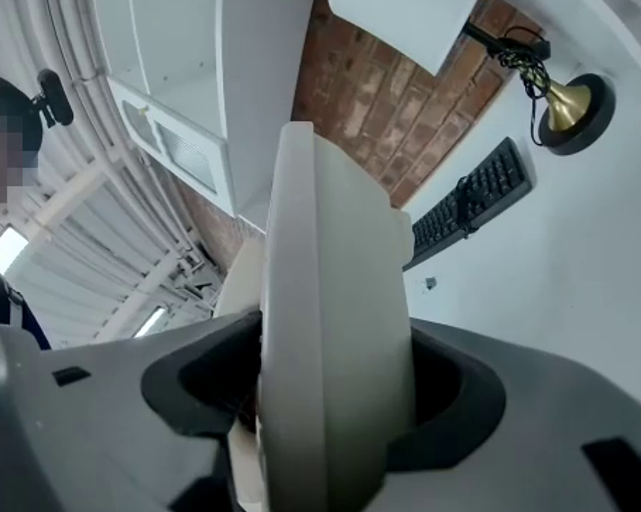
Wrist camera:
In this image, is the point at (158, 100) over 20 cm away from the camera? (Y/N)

Y

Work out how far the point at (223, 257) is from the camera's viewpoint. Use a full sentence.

The photo places the point at (223, 257) at a depth of 312.5 cm.

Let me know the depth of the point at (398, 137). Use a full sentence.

From the lens, the point at (398, 137) is about 50.5 cm away.

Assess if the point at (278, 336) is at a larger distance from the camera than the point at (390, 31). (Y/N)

N

